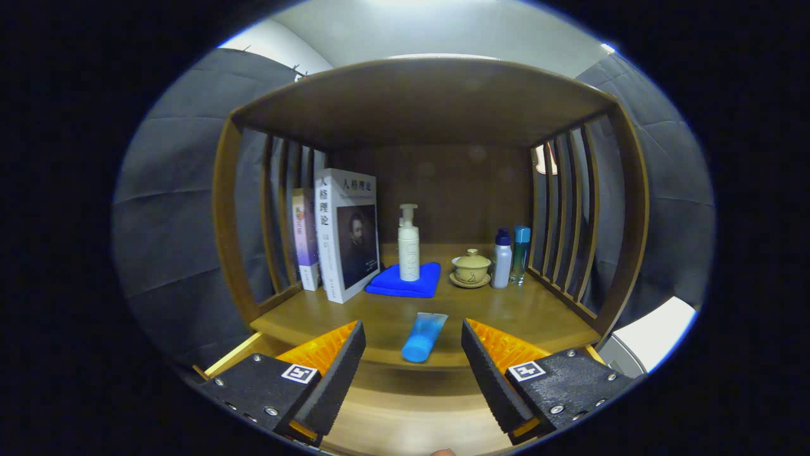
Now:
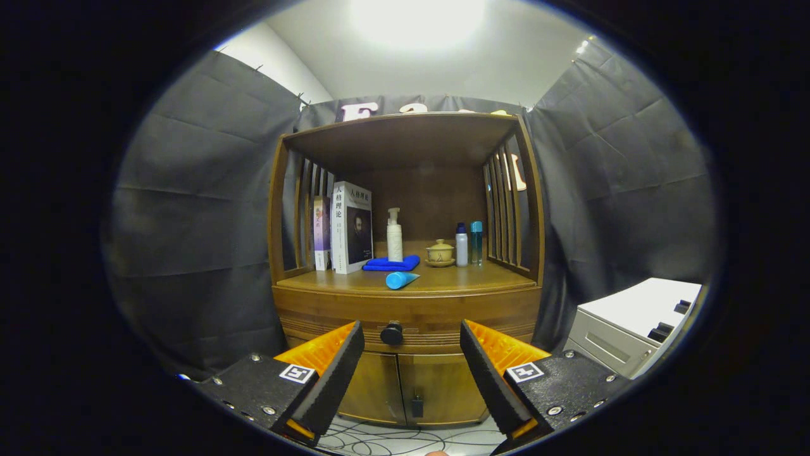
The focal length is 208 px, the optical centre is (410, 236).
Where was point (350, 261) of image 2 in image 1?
[347, 284]
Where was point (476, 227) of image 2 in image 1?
[523, 236]
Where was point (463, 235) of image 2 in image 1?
[506, 249]
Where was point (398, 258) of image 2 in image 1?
[414, 275]
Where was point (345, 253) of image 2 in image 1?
[339, 275]
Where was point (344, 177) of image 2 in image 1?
[336, 158]
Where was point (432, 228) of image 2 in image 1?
[460, 227]
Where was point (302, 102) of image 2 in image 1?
[298, 74]
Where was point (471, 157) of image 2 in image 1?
[523, 134]
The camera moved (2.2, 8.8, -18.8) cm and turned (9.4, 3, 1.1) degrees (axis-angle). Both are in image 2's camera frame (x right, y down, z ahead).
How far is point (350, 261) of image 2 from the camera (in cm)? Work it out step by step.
In image 1: (347, 284)
Lens distortion: too large to triangulate
Depth ≈ 52.4 cm
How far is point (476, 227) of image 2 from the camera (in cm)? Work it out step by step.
In image 1: (523, 236)
Lens distortion: too large to triangulate
Depth ≈ 57.9 cm
